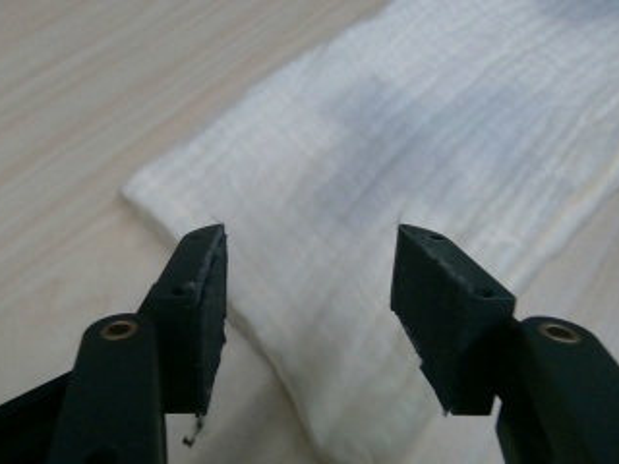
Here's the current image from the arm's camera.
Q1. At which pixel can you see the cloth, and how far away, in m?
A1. column 447, row 145, 0.192 m

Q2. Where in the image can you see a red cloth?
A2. I can't spot any red cloth.

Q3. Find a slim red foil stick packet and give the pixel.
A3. I don't see the slim red foil stick packet anywhere in the frame.

